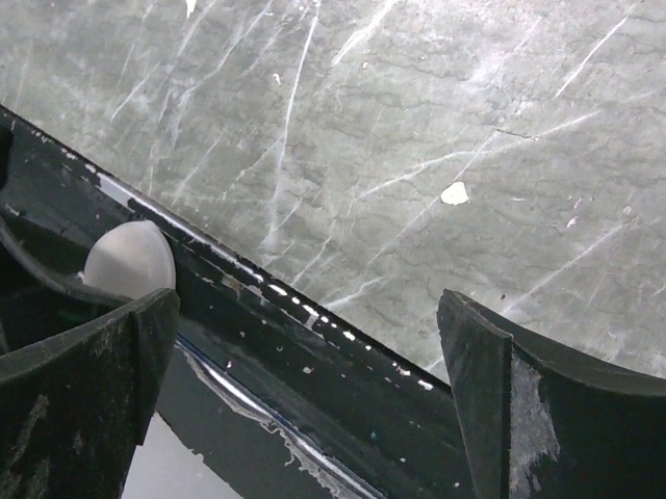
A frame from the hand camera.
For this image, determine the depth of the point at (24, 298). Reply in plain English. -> Close to 15.3 centimeters.
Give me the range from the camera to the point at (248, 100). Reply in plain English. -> Somewhere near 22.5 centimeters.
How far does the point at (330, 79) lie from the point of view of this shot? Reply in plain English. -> 20.4 centimeters.
